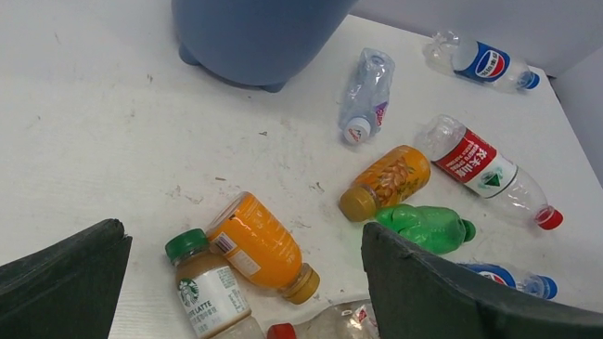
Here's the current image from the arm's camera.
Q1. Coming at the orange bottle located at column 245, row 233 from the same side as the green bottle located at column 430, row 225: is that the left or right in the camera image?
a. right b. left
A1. a

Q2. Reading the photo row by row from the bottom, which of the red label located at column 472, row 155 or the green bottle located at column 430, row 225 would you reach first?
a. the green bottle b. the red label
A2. a

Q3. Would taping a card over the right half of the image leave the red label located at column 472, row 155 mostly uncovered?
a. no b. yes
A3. a

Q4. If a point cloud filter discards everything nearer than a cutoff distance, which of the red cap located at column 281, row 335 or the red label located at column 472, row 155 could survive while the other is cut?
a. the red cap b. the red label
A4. b

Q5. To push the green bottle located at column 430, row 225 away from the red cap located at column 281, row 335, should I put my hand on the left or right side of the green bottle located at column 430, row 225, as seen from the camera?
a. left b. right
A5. a

